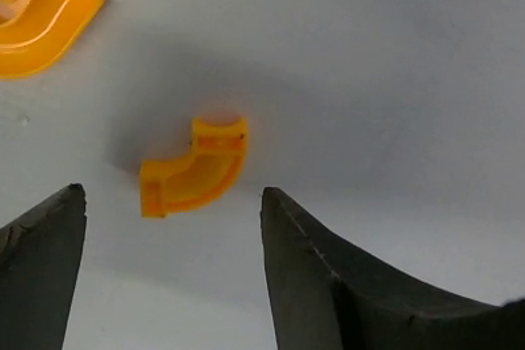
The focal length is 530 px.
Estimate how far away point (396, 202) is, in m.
0.171
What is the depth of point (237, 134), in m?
0.154
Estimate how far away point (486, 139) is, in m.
0.158
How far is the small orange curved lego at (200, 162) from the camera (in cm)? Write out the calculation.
Actual size ≈ 4.2 cm
Edge pixels: (142, 212), (246, 124)
Size in pixels = √((246 − 142)² + (212 − 124)²) = 136 px
Depth = focal length × actual size ÷ size in pixels = 530 × 4.2 ÷ 136 = 16.4 cm
